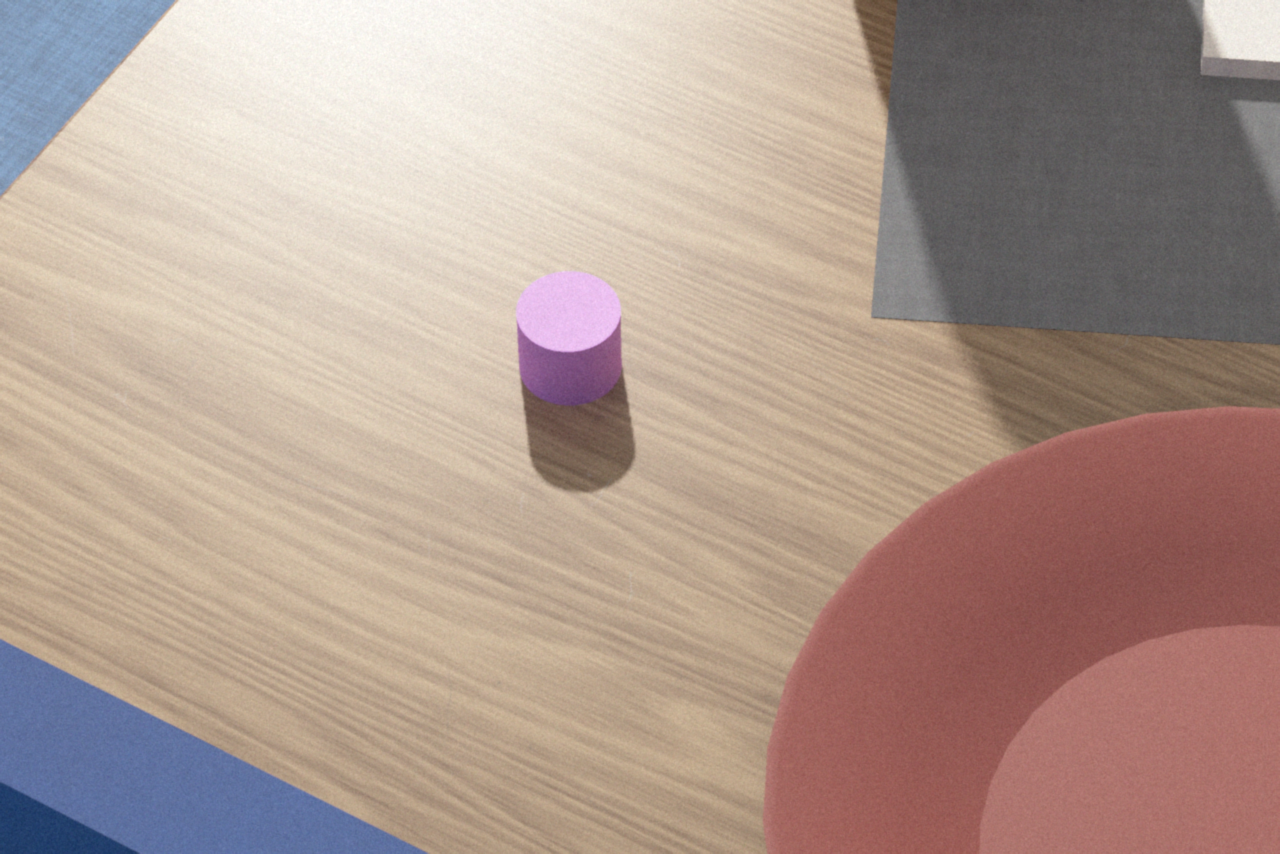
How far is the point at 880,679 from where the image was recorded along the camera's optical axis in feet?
3.202

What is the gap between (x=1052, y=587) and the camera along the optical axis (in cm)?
99.8

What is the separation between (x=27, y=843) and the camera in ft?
2.057

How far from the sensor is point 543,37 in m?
1.121

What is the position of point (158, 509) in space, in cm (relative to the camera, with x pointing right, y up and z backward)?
(-11.2, -1.9, -102.9)

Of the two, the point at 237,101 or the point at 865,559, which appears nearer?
the point at 865,559

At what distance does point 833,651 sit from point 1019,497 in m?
0.062

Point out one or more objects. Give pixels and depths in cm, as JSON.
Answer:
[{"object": "cylinder", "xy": [569, 338], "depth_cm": 103.3}]

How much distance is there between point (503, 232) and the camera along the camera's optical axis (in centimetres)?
108.0

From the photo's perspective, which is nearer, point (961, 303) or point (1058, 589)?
point (1058, 589)

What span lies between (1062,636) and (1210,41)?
189 millimetres

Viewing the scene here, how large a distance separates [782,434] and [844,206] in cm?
7.3

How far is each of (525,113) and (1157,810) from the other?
10.05 inches

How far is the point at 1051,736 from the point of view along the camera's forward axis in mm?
981

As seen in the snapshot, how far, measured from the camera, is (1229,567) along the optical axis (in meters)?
1.004

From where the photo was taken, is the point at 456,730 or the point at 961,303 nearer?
the point at 456,730

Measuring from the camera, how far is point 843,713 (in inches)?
38.12

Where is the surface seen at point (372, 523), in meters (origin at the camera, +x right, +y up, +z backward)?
(-0.062, -0.022, -1.026)
